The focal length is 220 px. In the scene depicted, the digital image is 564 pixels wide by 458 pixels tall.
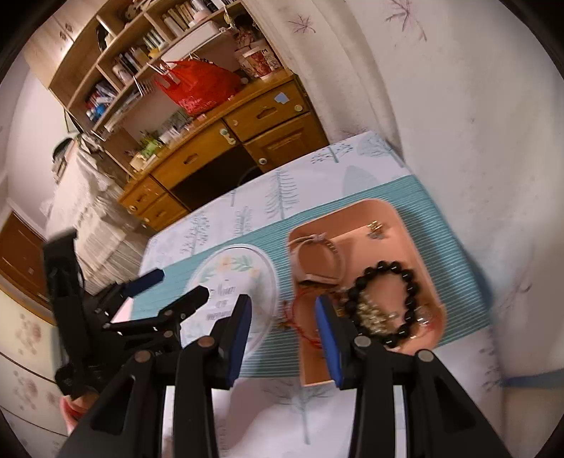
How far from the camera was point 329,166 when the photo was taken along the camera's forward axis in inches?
14.42

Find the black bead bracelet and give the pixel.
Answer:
(388, 301)

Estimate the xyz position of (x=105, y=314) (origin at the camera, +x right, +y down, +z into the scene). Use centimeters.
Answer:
(-17.2, 7.9, 14.6)

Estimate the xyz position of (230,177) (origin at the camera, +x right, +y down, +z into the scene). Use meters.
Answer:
(-0.350, -0.353, 1.418)

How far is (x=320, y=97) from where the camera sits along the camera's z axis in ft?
1.646

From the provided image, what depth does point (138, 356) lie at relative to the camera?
5.9cm

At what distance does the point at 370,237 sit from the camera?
0.251 metres

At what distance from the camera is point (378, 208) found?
9.09 inches

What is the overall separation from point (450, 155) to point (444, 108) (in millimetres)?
49

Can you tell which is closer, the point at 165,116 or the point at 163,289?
the point at 163,289

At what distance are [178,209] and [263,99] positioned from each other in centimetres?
76.2

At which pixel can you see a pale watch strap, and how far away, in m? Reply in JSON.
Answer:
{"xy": [317, 258], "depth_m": 0.242}

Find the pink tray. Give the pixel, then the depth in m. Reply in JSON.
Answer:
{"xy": [377, 250], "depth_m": 0.237}

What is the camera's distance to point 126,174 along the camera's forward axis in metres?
1.182

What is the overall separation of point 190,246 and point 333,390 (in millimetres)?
385

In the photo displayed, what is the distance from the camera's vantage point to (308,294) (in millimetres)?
206

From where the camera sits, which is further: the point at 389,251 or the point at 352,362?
the point at 389,251

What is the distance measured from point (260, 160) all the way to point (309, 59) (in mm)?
602

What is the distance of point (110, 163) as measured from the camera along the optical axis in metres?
1.071

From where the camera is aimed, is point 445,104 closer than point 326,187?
Yes

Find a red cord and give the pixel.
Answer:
(304, 319)
